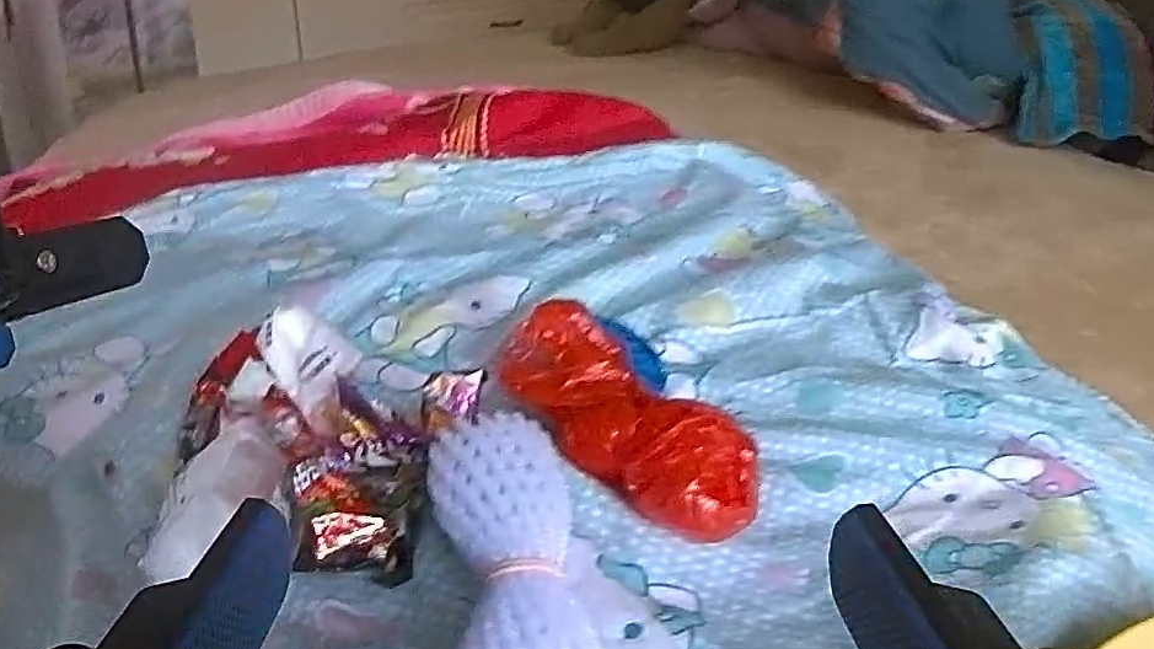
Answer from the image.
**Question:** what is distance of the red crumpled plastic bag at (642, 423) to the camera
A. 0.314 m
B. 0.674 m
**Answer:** A

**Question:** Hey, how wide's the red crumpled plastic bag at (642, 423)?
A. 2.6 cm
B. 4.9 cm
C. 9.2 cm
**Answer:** B

